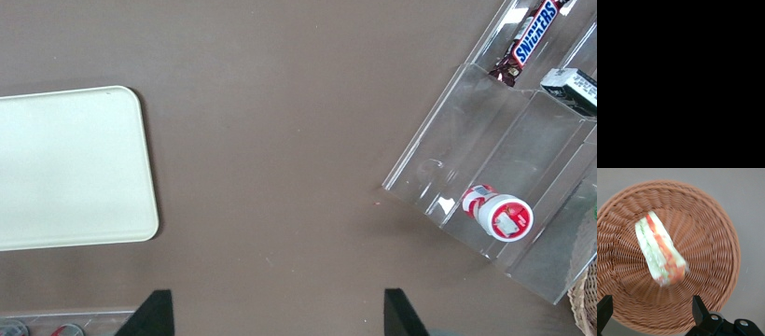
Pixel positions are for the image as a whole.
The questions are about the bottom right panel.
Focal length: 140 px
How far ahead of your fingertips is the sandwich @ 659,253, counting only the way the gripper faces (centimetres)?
2.7 cm
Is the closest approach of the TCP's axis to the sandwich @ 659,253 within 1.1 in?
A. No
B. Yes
A.
